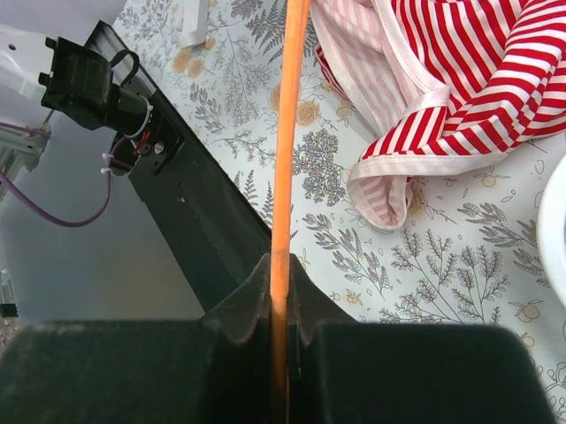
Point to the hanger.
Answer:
[287,132]

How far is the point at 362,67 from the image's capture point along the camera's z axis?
30.0 cm

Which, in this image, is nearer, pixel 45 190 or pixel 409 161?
pixel 409 161

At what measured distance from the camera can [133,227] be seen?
1.651 ft

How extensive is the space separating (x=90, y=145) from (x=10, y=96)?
0.221m

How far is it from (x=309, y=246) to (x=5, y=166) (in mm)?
844

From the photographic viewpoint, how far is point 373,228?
31.2 cm

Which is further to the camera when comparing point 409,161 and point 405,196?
point 405,196

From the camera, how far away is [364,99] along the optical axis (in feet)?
0.991

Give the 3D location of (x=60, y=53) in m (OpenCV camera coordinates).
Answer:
(-0.258, -0.188, 0.397)

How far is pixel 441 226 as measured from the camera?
0.281 m

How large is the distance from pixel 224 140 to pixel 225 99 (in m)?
0.058

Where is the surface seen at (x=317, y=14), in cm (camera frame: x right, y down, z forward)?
(3.1, -18.3, 31.3)

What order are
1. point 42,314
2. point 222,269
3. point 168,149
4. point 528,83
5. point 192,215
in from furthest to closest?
point 42,314 → point 168,149 → point 192,215 → point 222,269 → point 528,83

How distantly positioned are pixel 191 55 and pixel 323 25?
264 mm

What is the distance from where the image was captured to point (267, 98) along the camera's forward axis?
16.09 inches

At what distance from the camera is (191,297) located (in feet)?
1.368

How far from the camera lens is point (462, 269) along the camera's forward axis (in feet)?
0.877
